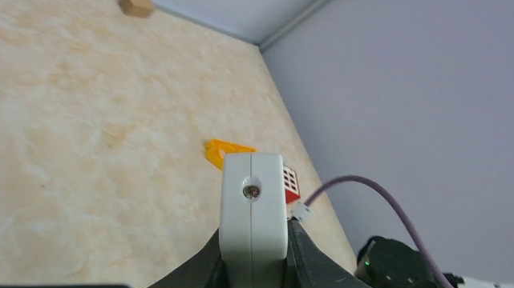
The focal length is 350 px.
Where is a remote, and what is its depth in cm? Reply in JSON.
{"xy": [253, 232], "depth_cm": 10.0}
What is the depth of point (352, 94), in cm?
86.8
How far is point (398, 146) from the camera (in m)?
0.828
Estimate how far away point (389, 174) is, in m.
0.848
